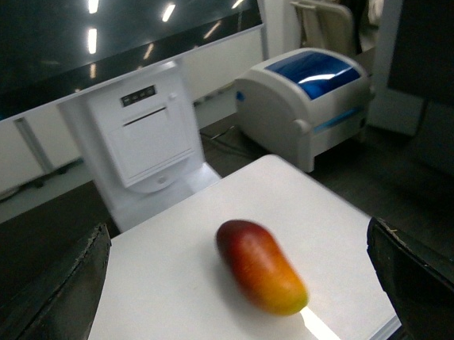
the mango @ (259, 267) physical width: 0.056 m
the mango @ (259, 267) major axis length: 0.114 m
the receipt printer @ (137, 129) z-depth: 0.432 m
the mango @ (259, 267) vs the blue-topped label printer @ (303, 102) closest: the mango
